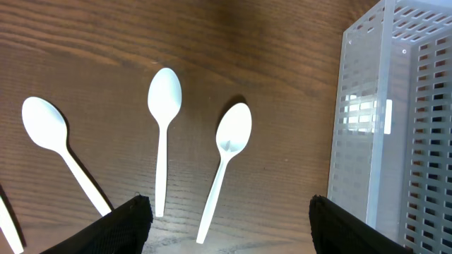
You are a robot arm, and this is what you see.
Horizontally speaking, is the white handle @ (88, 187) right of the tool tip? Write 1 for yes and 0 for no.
0
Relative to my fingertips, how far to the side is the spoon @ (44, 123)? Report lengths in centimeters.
Left 19.7 centimeters
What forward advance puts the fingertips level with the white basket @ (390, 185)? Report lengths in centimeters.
Roughly 16.6 centimeters
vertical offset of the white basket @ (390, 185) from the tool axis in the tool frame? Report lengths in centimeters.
Down 12.9 centimeters
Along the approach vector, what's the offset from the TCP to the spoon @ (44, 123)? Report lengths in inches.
Roughly 5.9 inches
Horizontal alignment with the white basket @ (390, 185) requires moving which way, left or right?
Right
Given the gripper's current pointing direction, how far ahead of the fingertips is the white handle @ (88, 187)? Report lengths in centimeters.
Roughly 12.5 centimeters
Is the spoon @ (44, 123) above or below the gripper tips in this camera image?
Above
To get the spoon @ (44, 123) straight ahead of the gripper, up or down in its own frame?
Down
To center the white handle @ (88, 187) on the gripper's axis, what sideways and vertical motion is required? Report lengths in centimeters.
Left 15.2 centimeters, then down 9.7 centimeters
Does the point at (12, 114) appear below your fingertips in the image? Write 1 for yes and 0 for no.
0
